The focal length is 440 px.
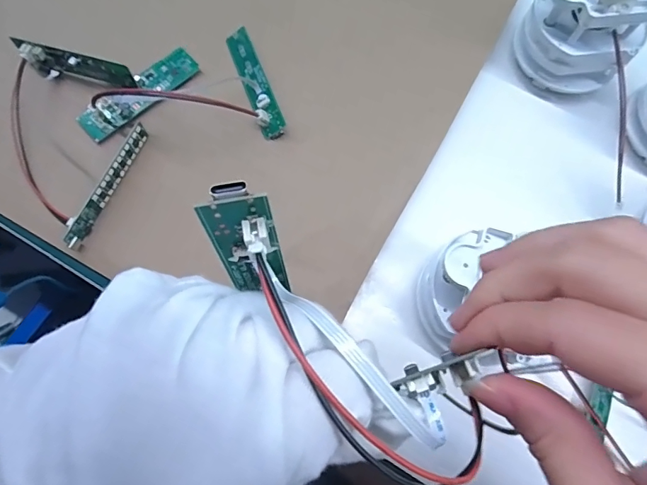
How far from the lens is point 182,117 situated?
11.32 inches

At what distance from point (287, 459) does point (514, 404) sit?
0.07 metres

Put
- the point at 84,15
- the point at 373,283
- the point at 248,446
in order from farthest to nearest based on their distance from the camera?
the point at 84,15
the point at 373,283
the point at 248,446

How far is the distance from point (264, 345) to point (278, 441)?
0.82 inches

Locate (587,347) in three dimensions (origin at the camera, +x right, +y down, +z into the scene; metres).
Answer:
(0.061, 0.024, 0.101)

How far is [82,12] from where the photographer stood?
395 millimetres

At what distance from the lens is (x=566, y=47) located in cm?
26.6

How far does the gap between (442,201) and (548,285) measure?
153 millimetres

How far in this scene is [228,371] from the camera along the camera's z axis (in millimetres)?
94

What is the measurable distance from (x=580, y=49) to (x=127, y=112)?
0.28 m

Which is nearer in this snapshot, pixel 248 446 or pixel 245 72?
pixel 248 446

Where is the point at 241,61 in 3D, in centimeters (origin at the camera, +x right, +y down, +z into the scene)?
(-5.5, -12.2, 29.5)

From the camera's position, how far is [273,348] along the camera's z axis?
0.328 feet

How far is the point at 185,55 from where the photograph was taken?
0.29 metres

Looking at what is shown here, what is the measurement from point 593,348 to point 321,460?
6.7cm

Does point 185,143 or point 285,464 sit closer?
point 285,464

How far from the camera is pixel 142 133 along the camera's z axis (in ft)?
0.89

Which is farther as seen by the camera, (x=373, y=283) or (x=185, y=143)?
(x=185, y=143)

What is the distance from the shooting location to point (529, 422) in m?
0.12

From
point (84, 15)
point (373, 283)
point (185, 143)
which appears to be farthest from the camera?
point (84, 15)

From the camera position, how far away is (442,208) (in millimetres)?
267

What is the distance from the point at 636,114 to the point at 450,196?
13.2cm

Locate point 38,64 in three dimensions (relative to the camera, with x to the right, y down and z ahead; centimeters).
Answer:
(-18.4, -11.5, 28.3)
